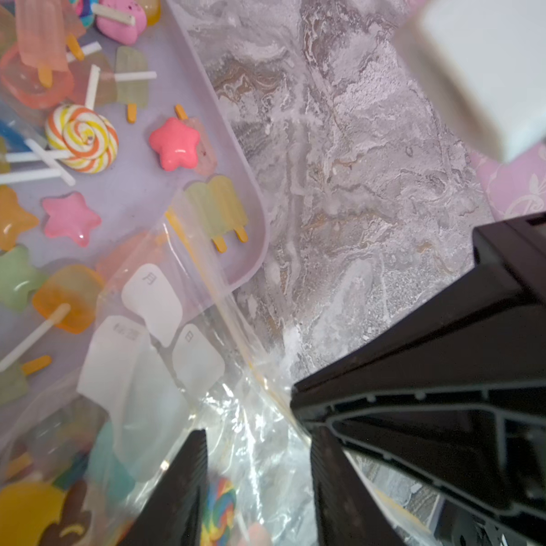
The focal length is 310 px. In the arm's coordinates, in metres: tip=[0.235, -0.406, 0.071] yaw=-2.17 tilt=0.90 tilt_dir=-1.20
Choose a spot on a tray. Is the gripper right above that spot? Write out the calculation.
Tray: pixel (129, 192)
Where the gripper would land: (191, 412)
Error right in the picture ≈ -0.035 m
Error up in the picture ≈ 0.091 m
Picture right, in the arm's axes = (cos(yaw), sin(yaw)) = (cos(-2.17), sin(-2.17)) = (-0.564, -0.826)
Picture up, in the arm's axes = (-sin(yaw), cos(yaw)) = (0.826, -0.564)
Move = error right * picture right + error up * picture up = -0.035 * (-0.564, -0.826) + 0.091 * (0.826, -0.564) = (0.095, -0.022) m
Target = tip + move = (0.235, -0.406) + (0.095, -0.022) = (0.330, -0.428) m
Distance to move = sqrt(0.095^2 + (-0.022)^2) = 0.098 m
Lined up (within 0.02 m)? 0.098 >= 0.02, so no
